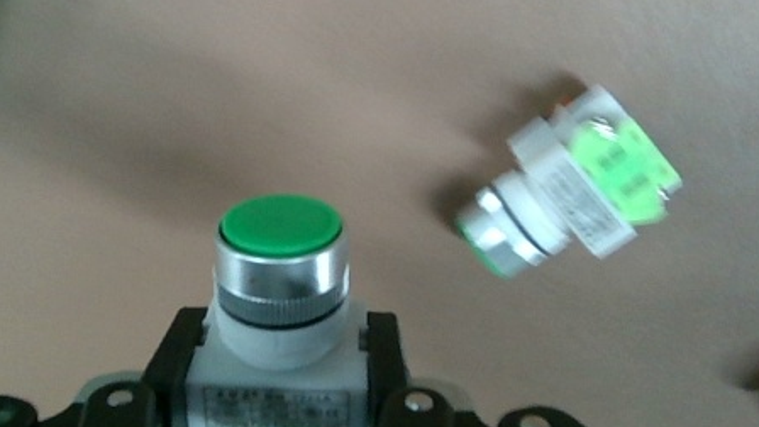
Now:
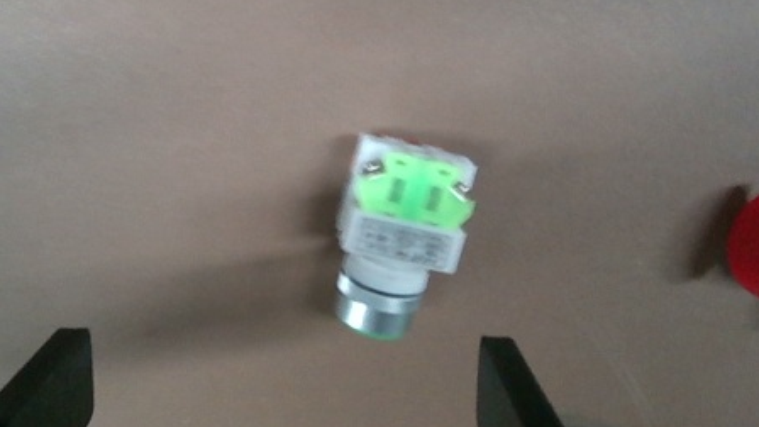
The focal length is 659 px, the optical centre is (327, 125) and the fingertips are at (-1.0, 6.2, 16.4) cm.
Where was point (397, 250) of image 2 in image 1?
[569, 207]
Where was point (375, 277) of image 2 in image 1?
[529, 213]
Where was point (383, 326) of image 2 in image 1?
[502, 260]
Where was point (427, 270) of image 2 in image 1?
[576, 240]
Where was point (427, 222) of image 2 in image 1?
[613, 202]
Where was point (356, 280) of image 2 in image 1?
[508, 205]
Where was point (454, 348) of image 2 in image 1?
[524, 314]
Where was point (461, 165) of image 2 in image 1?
[676, 174]
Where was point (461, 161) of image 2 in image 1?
[675, 171]
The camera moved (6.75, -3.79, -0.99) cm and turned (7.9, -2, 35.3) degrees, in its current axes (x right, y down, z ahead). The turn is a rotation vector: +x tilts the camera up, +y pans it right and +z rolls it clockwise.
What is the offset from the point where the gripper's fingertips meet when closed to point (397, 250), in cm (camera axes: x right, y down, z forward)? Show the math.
Match in image 1: (569, 207)
Lens distortion: small
With the camera's turn undone = (569, 207) rotated by (-7.9, 2, -35.3) degrees = (627, 129)
Disparity in x = 627 − 397 = 230 px
Pixels from centre = 627 − 327 = 300 px
Depth = (focal length × move right − pixels from centre × move ahead) / disparity = (659 × 6.75 − 300 × (-0.99)) / 230 = (4448.25 − (-297)) / 230 = 4745.25 / 230 = 20.6 cm
Right of the camera = (x − centre x) × depth / focal length = (397 − 327) × 20.6 / 659 = 2.2 cm
Down from the camera = (y − centre y) × depth / focal length = (250 − 125) × 20.6 / 659 = 3.9 cm
From the fingertips = (right, down, depth) − fingertips = (2.2, 3.9, 20.6) − (-1.0, 6.2, 16.4) = (3.2, -2.3, 4.2) cm
Would closing now pinch that exact spot? no
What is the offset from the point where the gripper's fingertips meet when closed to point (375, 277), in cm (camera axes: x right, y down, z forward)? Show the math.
Match in image 1: (529, 213)
Lens distortion: small
With the camera's turn undone = (529, 213) rotated by (-7.9, 2, -35.3) degrees = (598, 158)
Disparity in x = 598 − 375 = 223 px
Pixels from centre = 598 − 327 = 271 px
Depth = (focal length × move right − pixels from centre × move ahead) / disparity = (659 × 6.75 − 271 × (-0.99)) / 223 = (4448.25 − (-268.29)) / 223 = 4716.54 / 223 = 21.2 cm
Right of the camera = (x − centre x) × depth / focal length = (375 − 327) × 21.2 / 659 = 1.5 cm
Down from the camera = (y − centre y) × depth / focal length = (277 − 125) × 21.2 / 659 = 4.9 cm
From the fingertips = (right, down, depth) − fingertips = (1.5, 4.9, 21.2) − (-1.0, 6.2, 16.4) = (2.5, -1.3, 4.8) cm
Would closing now pinch that exact spot? no
